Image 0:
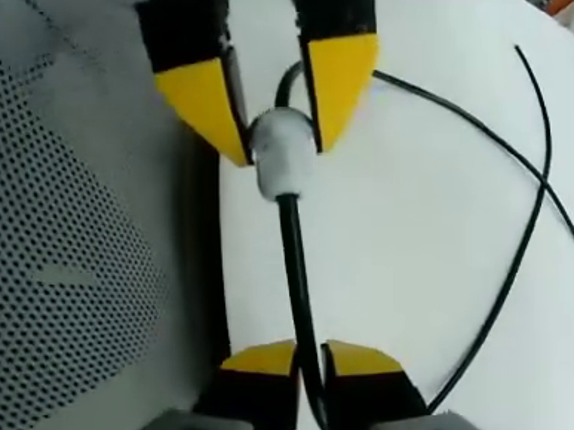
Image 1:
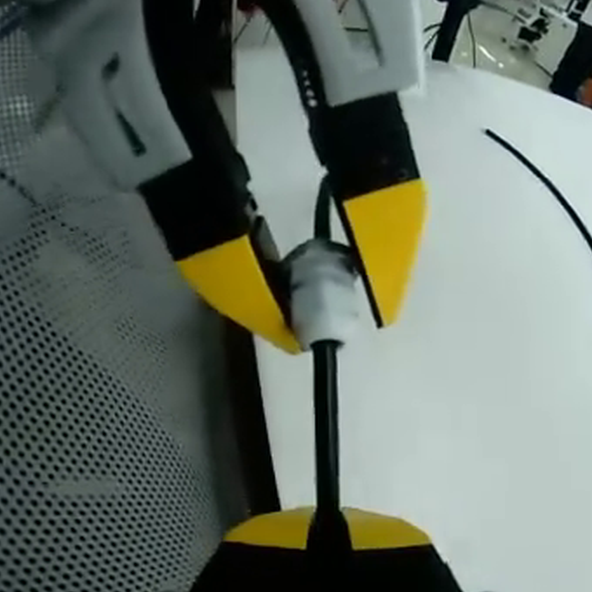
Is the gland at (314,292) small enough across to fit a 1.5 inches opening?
Yep.
